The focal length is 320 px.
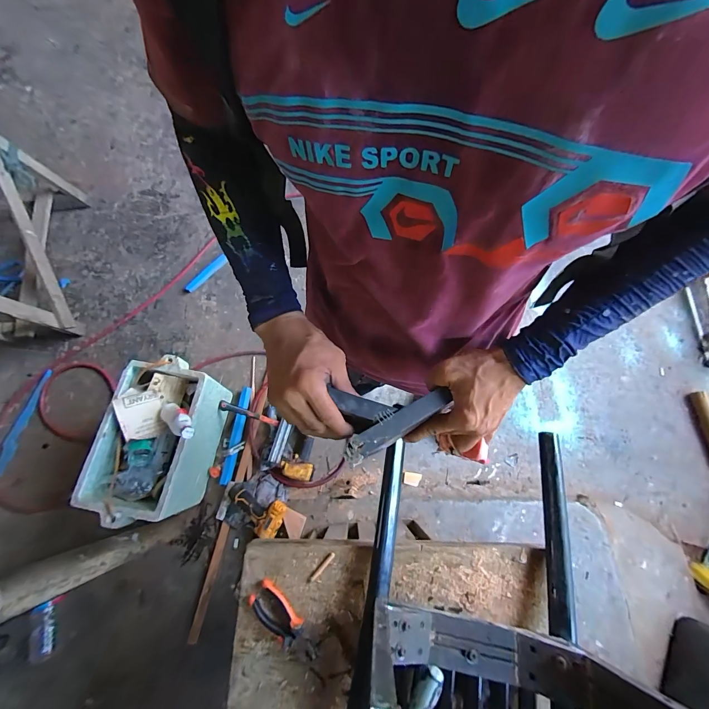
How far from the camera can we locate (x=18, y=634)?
1039mm

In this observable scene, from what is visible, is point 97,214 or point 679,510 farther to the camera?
point 97,214

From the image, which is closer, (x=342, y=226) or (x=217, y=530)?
(x=342, y=226)

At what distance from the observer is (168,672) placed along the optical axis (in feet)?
3.110

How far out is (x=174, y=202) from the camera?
4.680ft

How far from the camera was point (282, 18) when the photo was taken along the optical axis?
153 mm

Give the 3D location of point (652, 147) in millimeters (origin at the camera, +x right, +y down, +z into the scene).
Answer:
(135, -94, 147)

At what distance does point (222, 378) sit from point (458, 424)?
107.0 centimetres

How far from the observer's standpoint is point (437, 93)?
0.517 feet

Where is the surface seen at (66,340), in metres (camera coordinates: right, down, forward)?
(-1.149, -0.054, 1.293)

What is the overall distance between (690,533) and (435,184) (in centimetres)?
180.7

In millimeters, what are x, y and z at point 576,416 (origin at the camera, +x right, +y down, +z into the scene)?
(906, 254, 1328)

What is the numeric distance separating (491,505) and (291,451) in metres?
0.717

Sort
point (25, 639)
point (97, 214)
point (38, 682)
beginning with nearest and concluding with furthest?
point (38, 682), point (25, 639), point (97, 214)

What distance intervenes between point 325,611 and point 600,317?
0.640m

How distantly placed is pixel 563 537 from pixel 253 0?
2.594ft

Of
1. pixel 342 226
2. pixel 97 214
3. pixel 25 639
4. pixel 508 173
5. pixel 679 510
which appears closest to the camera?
pixel 508 173

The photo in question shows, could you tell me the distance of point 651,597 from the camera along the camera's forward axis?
1.074 metres

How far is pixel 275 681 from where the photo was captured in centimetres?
56.2

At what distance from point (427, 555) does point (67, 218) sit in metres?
1.848

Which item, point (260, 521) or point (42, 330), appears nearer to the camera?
point (260, 521)

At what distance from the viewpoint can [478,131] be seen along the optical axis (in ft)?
0.545

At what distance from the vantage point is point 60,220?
1.368m
